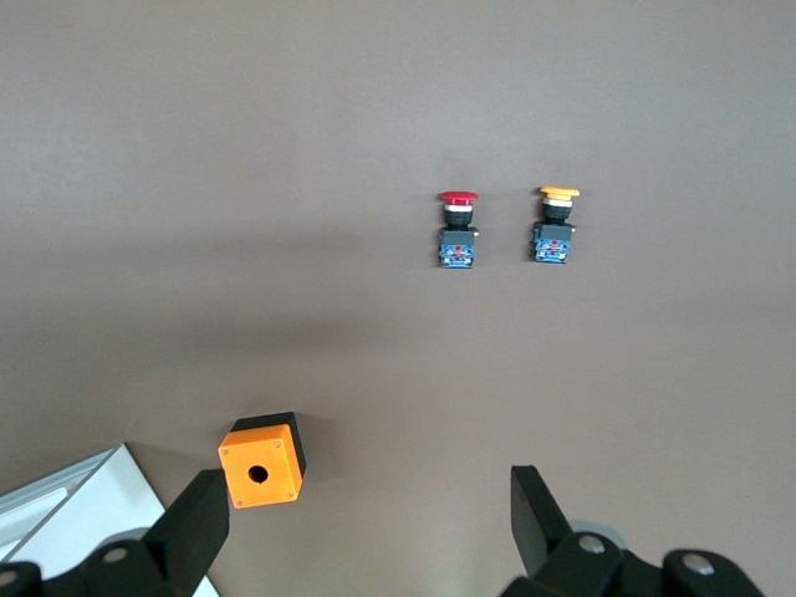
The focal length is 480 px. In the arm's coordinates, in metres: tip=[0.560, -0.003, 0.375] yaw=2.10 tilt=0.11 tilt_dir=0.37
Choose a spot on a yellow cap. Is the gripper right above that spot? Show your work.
Yellow cap: pixel (562, 193)
Going straight down, the gripper lands at: (393, 278)
Offset right in the image ≈ 0.172 m
Offset up in the image ≈ 0.090 m
Image right, in the arm's axes = (cos(yaw), sin(yaw)) = (cos(2.10), sin(2.10)) = (-0.505, 0.863)
Image up, in the arm's axes = (-sin(yaw), cos(yaw)) = (-0.863, -0.505)
Move = offset right × image right + offset up × image up = 0.172 × (-0.505, 0.863) + 0.090 × (-0.863, -0.505) = (-0.165, 0.103) m
New position = tip + move = (0.560, -0.003) + (-0.165, 0.103) = (0.395, 0.100) m
Length of the move = √((-0.165)² + 0.103²) = 0.195 m
Lined up (within 0.02 m)? 0.195 ≥ 0.02, so no
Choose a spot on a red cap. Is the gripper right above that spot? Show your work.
Red cap: pixel (454, 198)
Going straight down, the gripper lands at: (393, 278)
Offset right in the image ≈ 0.064 m
Offset up in the image ≈ 0.087 m
Image right, in the arm's axes = (cos(yaw), sin(yaw)) = (cos(2.10), sin(2.10)) = (-0.505, 0.863)
Image up, in the arm's axes = (-sin(yaw), cos(yaw)) = (-0.863, -0.505)
Move = offset right × image right + offset up × image up = 0.064 × (-0.505, 0.863) + 0.087 × (-0.863, -0.505) = (-0.107, 0.011) m
New position = tip + move = (0.560, -0.003) + (-0.107, 0.011) = (0.453, 0.008) m
Length of the move = √((-0.107)² + 0.011²) = 0.108 m
Lined up (within 0.02 m)? 0.108 ≥ 0.02, so no
